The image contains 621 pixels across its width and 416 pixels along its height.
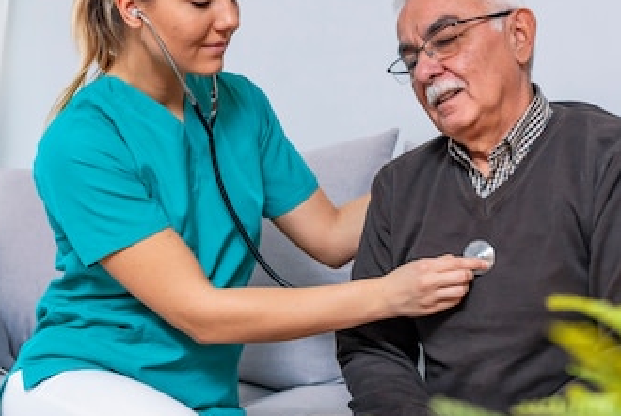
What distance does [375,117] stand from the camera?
8.36 ft

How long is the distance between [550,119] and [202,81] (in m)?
0.57

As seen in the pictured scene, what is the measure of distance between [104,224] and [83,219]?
4cm

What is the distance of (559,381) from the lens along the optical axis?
4.97 ft

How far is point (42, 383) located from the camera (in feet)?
5.37

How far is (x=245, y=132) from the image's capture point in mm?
1845

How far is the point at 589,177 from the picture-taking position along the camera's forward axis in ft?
4.94

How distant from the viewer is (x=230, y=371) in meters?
1.77

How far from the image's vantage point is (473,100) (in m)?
1.56

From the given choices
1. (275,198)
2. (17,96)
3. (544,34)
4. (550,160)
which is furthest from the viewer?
(17,96)

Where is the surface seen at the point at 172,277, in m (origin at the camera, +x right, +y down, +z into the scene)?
(-0.19, 0.09, 1.55)

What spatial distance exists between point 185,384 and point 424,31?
2.03 feet

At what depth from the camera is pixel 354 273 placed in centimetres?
176

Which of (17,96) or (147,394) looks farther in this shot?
(17,96)

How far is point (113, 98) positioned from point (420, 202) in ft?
1.58

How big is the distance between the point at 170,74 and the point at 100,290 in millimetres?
352

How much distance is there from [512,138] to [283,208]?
47 centimetres

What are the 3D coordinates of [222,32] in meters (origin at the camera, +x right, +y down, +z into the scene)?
(-0.13, -0.26, 1.73)

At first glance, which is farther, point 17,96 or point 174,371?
point 17,96

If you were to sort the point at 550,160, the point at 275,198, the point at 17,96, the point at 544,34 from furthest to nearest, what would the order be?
the point at 17,96 → the point at 544,34 → the point at 275,198 → the point at 550,160

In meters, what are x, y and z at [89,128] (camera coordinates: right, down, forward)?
(-0.32, -0.11, 1.65)

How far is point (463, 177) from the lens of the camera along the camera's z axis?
5.36 feet

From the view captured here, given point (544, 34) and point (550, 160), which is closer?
point (550, 160)
